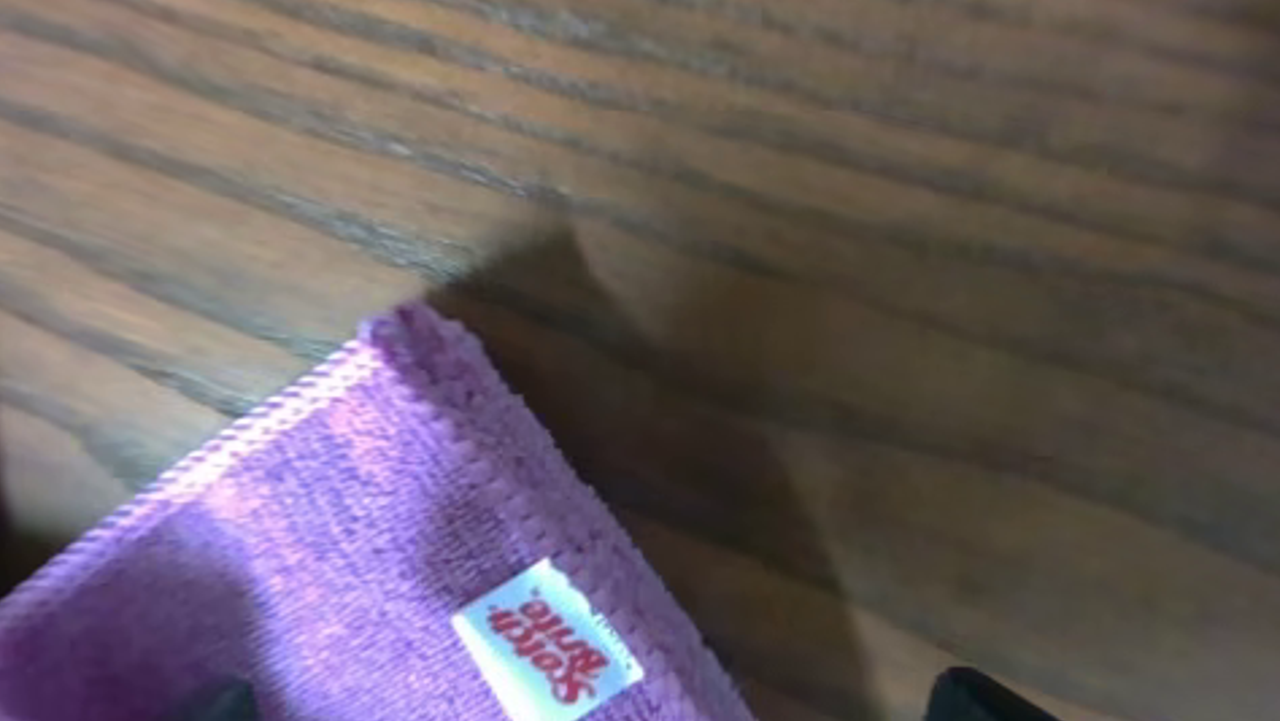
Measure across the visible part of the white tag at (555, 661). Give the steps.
Actual size: about 2.0 cm
Endpoints: (506, 583), (587, 711)
Size in pixels = sqrt((587 - 506)^2 + (711 - 583)^2) = 151 px
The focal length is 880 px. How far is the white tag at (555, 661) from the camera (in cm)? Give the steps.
Depth = focal length * actual size / size in pixels = 880 * 2.0 / 151 = 11.7 cm
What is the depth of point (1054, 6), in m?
0.10
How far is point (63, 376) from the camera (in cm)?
13.1
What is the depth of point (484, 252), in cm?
11.8
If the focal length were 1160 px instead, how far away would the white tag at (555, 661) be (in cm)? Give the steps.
Depth = focal length * actual size / size in pixels = 1160 * 2.0 / 151 = 15.4 cm
